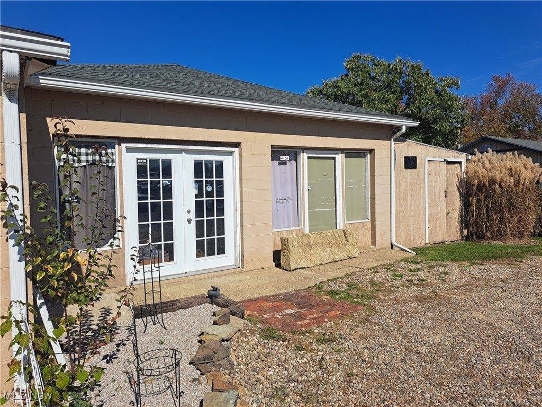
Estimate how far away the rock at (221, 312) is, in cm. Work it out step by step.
Endpoints: (212, 314), (229, 309)
Physical size: about 19.5 cm
Size in the image = sqrt((229 - 212)^2 + (314 - 309)^2) = 18 px
Focal length: about 380 px
Depth = focal length * physical size / size in the image = 380 * 19.5 / 18 = 411.7 cm
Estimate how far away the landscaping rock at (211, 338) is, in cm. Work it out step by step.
Endpoints: (199, 338), (222, 338)
Physical size: about 22.7 cm
Size in the image = 222 - 199 = 23 px
Depth = focal length * physical size / size in the image = 380 * 22.7 / 23 = 375.0 cm
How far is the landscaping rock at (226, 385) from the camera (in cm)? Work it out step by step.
Endpoints: (211, 387), (237, 387)
Physical size: about 18.2 cm
Size in the image = 237 - 211 = 26 px
Depth = focal length * physical size / size in the image = 380 * 18.2 / 26 = 266.0 cm
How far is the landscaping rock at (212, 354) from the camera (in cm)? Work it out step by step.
Endpoints: (190, 360), (230, 353)
Physical size: about 36.4 cm
Size in the image = sqrt((230 - 190)^2 + (360 - 353)^2) = 41 px
Depth = focal length * physical size / size in the image = 380 * 36.4 / 41 = 337.4 cm
